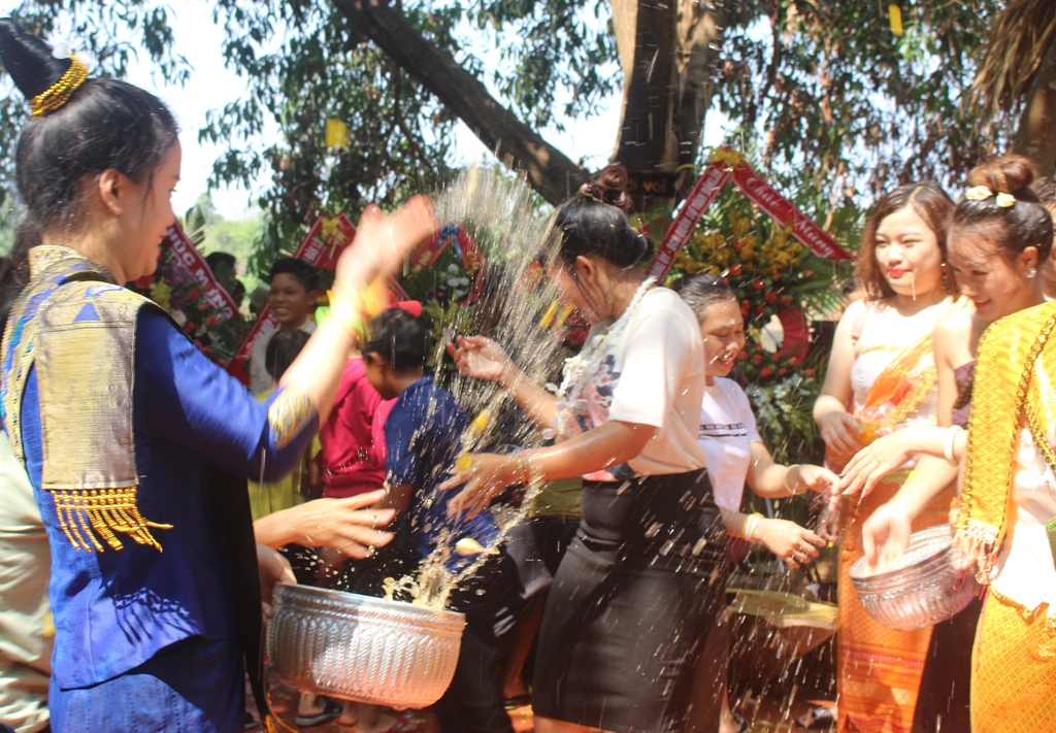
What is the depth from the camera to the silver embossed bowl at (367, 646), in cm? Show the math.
Opposite edges: (266, 631), (457, 664)
Actual size parallel to the image plane ≈ 35.4 cm
Size in pixels = √((457 − 266)² + (664 − 631)²) = 194 px
Focal length ≈ 960 px
Depth = focal length × actual size / size in pixels = 960 × 35.4 / 194 = 175.2 cm
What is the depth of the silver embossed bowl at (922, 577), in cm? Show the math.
Opposite edges: (862, 606), (959, 561)
Actual size parallel to the image plane ≈ 25.9 cm
Size in pixels = √((959 − 862)² + (606 − 561)²) = 107 px
Depth = focal length × actual size / size in pixels = 960 × 25.9 / 107 = 232.4 cm
